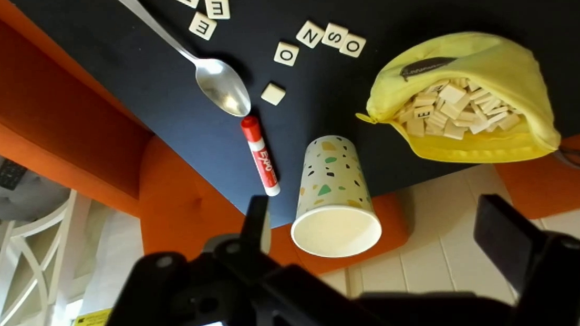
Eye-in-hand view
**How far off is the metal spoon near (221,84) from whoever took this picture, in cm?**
about 37.0 cm

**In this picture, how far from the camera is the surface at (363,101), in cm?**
about 39.4 cm

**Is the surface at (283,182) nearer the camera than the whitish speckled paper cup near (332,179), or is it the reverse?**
the whitish speckled paper cup near (332,179)

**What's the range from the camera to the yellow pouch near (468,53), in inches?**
about 12.4 in

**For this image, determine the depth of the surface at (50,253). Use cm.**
about 113.6 cm

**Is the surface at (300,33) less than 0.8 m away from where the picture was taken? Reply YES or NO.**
YES

